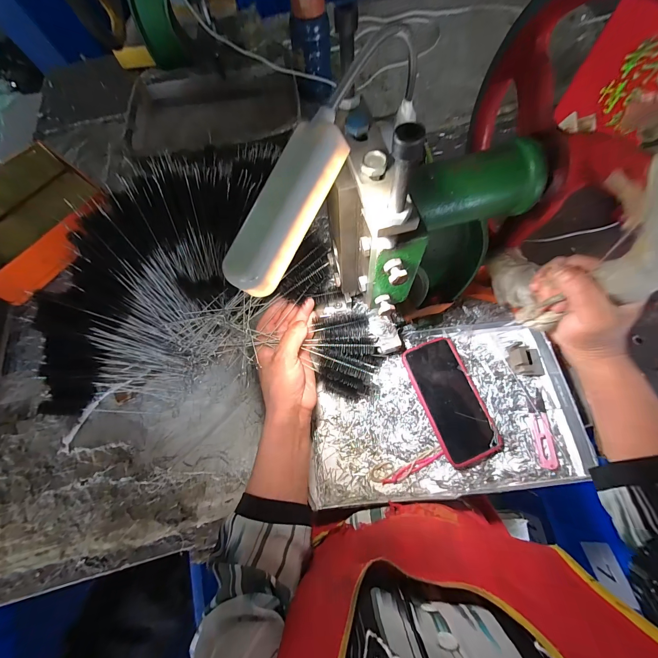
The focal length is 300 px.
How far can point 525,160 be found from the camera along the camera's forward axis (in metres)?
0.239

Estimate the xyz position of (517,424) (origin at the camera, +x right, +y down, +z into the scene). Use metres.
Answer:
(0.257, 0.130, 0.402)

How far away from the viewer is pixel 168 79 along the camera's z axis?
0.683 metres

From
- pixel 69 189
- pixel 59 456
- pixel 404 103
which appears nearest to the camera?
pixel 404 103

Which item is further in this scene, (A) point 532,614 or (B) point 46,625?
(B) point 46,625

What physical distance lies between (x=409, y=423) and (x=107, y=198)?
1.618 feet

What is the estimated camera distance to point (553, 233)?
1.737 feet

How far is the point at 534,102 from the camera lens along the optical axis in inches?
10.52

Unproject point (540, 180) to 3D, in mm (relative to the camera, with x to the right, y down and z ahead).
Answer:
(177, -125, 247)

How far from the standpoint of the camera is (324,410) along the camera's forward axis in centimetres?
42.0

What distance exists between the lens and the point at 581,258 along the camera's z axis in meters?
0.269

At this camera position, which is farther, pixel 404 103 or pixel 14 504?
pixel 14 504

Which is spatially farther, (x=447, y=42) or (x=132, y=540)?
(x=447, y=42)

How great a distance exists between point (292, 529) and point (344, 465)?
0.113m

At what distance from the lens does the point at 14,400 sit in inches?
17.99

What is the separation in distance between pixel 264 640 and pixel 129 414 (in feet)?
1.126

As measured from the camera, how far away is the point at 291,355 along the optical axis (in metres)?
0.321

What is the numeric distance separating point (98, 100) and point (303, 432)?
100.5 cm

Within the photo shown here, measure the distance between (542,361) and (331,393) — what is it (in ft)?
1.001

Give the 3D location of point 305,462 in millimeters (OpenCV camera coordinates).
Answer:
(-26, 148, 328)

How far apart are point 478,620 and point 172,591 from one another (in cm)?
78.2

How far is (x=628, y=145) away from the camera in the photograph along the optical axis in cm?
20.6

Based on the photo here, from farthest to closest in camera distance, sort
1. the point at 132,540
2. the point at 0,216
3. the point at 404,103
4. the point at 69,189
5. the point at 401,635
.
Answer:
the point at 69,189, the point at 0,216, the point at 132,540, the point at 404,103, the point at 401,635
